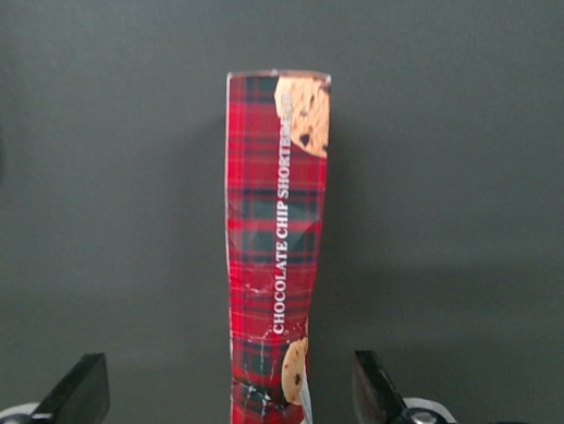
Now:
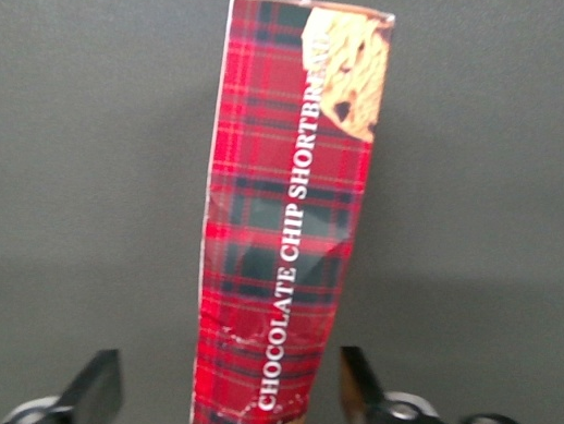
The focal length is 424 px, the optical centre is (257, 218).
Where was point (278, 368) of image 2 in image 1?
[283, 306]
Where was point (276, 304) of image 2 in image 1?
[277, 266]
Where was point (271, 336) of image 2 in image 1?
[276, 286]
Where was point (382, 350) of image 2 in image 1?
[367, 305]
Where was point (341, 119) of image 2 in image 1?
[305, 145]
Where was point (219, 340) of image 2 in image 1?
[243, 293]
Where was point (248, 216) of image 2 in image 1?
[253, 212]
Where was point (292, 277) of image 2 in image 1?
[285, 247]
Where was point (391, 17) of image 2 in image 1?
[328, 78]
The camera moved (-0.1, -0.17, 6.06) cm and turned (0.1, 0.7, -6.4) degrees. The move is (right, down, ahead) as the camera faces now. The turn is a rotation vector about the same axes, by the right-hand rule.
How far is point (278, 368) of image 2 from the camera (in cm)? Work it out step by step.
Same point in image 1: (283, 306)
Lens distortion: small
With the camera's turn undone = (283, 306) rotated by (-0.1, -0.7, 6.4) degrees = (268, 309)
Disparity in y = 309 - 368 = -59 px
Pixels from centre = 309 - 218 = 91 px
Depth = (focal length * move down - pixels from centre * move ahead) / disparity = (424 * (-0.17) - 91 * 6.06) / (-59) = (-72.08 - 551.46) / (-59) = -623.54 / (-59) = 10.6 cm
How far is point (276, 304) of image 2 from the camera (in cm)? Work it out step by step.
Same point in image 1: (277, 266)
Lens distortion: small
With the camera's turn undone = (277, 266) rotated by (-0.1, -0.7, 6.4) degrees = (266, 268)
Disparity in y = 268 - 304 = -36 px
Pixels from centre = 268 - 218 = 50 px
Depth = (focal length * move down - pixels from centre * move ahead) / disparity = (424 * (-0.17) - 50 * 6.06) / (-36) = (-72.08 - 303) / (-36) = -375.08 / (-36) = 10.4 cm
